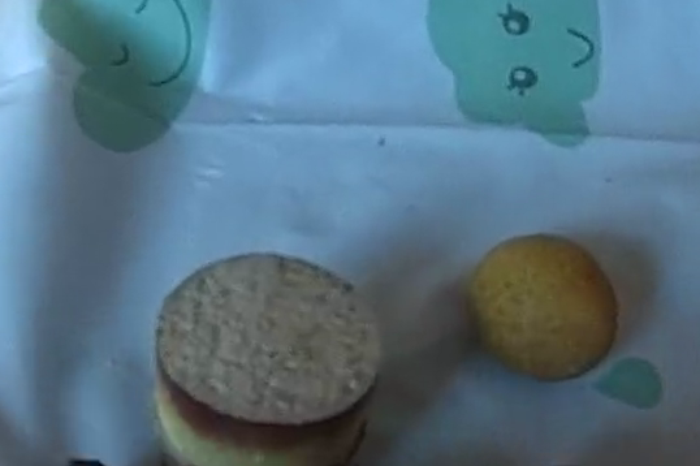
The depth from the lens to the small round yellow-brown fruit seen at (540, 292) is 0.130m.
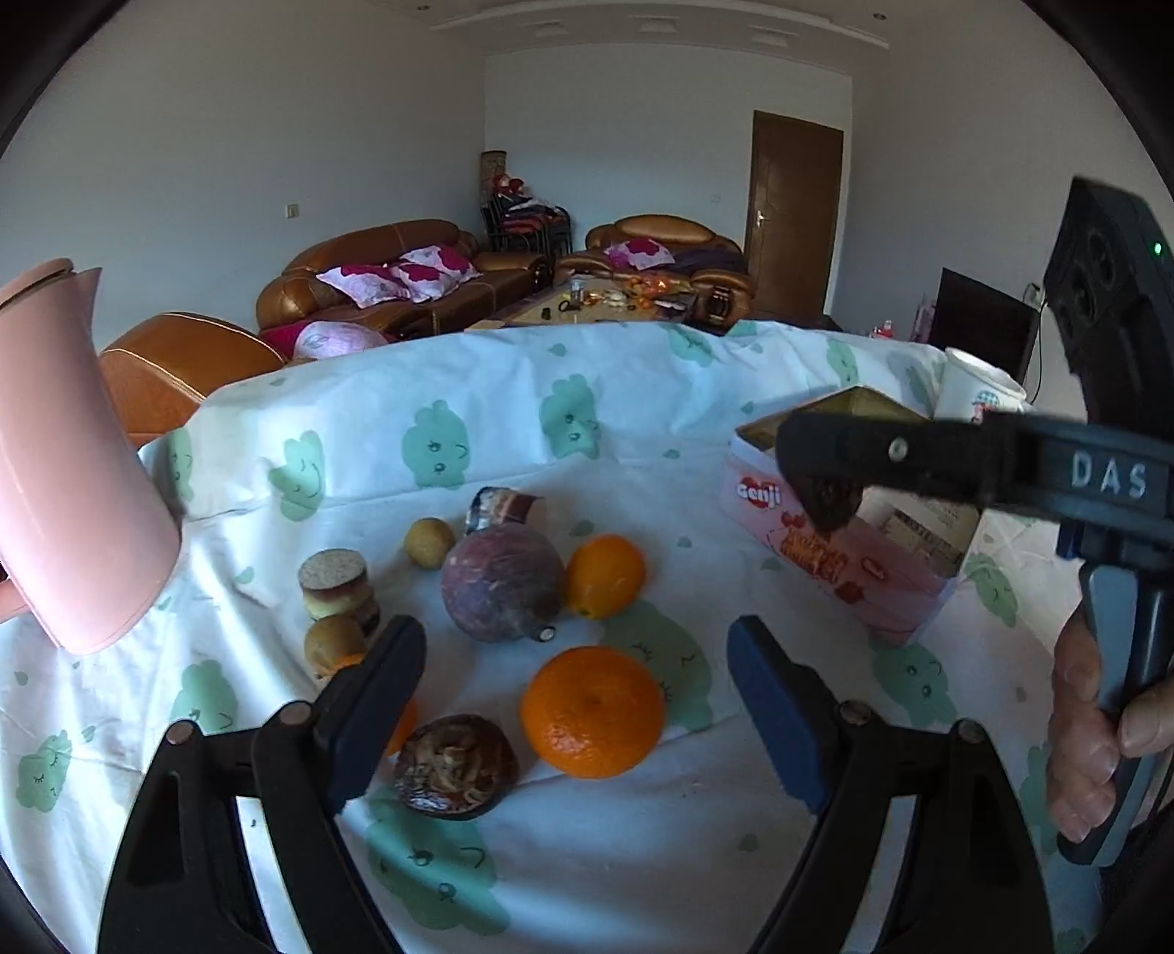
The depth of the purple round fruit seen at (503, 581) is 0.162m.
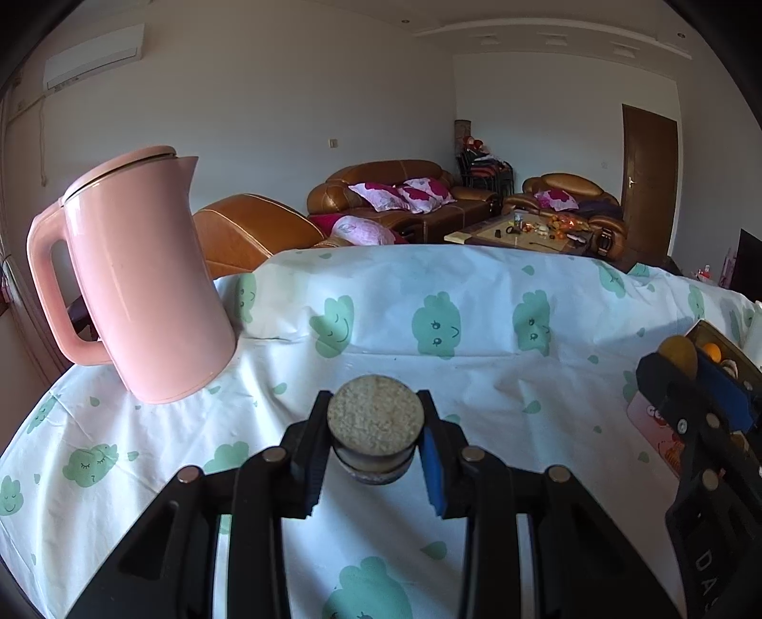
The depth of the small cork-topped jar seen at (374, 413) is 0.095m.
